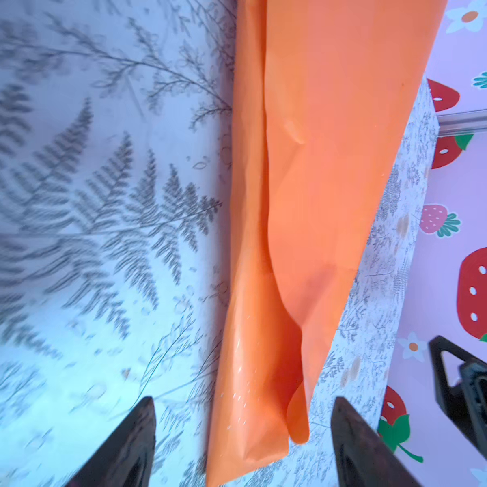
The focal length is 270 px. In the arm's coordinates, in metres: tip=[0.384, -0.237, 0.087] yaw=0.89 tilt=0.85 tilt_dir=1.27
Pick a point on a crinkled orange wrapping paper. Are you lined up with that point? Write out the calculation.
Crinkled orange wrapping paper: pixel (330, 65)
Going straight down, the gripper lands at: (138, 339)
Offset right in the picture ≈ 0.103 m
Offset up in the picture ≈ 0.141 m
Picture right, in the arm's axes = (cos(yaw), sin(yaw)) = (cos(0.89), sin(0.89)) = (0.629, 0.777)
Picture up, in the arm's axes = (-sin(yaw), cos(yaw)) = (-0.777, 0.629)
Move = offset right × picture right + offset up × picture up = 0.103 × (0.629, 0.777) + 0.141 × (-0.777, 0.629) = (-0.045, 0.169) m
New position = tip + move = (0.384, -0.237) + (-0.045, 0.169) = (0.339, -0.068) m
Distance to move = √((-0.045)² + 0.169²) = 0.175 m
Lined up (within 0.02 m)? 0.175 ≥ 0.02, so no
